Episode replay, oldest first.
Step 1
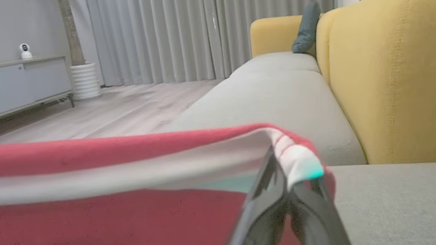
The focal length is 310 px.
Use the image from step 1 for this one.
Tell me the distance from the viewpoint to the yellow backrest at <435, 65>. 0.48 m.
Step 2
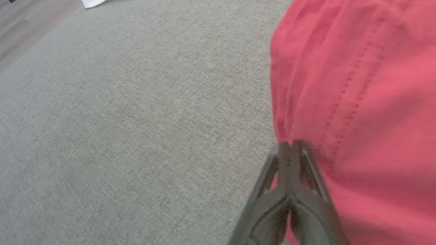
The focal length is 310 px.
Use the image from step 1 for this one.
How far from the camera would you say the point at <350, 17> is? 0.93 m.
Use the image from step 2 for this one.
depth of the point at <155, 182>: 0.17 m.
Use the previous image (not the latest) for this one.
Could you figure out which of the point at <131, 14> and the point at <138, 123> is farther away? The point at <131, 14>.
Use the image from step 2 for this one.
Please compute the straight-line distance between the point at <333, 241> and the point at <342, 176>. 0.03 m.
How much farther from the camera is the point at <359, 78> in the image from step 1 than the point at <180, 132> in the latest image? 0.56 m.
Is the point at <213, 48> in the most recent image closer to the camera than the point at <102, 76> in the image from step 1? Yes.
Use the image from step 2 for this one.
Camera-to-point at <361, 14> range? 0.09 m.
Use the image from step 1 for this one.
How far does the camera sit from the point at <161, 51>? 4.14 m.
